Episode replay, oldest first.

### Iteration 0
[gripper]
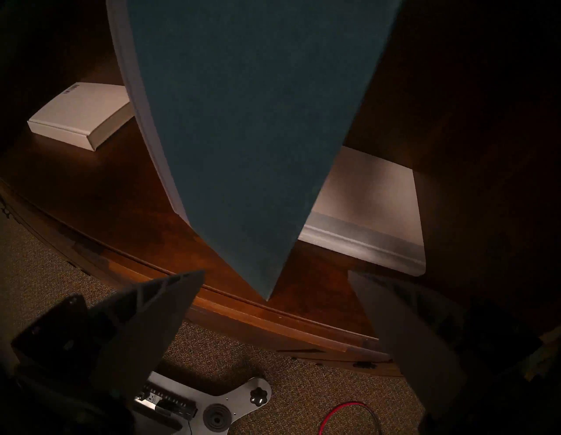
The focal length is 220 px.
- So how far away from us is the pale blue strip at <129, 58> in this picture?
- 4.2 inches
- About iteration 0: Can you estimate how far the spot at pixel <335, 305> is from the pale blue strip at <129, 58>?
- 11.0 inches

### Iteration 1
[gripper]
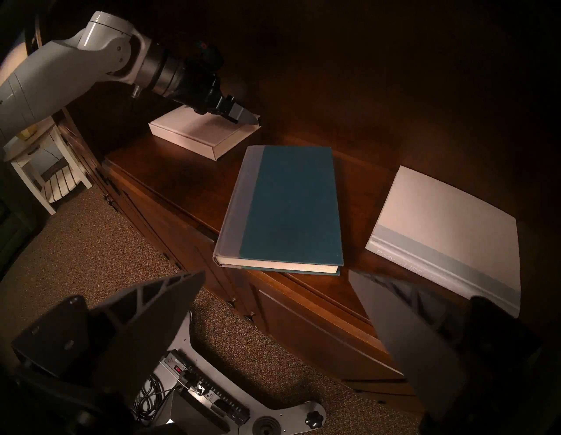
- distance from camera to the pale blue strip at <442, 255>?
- 10.2 inches
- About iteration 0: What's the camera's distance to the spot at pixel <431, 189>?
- 11.2 inches
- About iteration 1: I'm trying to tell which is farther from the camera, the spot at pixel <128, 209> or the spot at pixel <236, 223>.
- the spot at pixel <128, 209>
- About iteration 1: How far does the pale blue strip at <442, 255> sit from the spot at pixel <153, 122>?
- 25.6 inches
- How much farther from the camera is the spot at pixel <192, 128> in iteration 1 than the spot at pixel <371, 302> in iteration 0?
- 14.5 inches
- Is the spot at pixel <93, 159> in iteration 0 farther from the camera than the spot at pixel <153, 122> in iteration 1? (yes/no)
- no
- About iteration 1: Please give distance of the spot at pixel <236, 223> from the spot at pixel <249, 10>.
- 15.1 inches
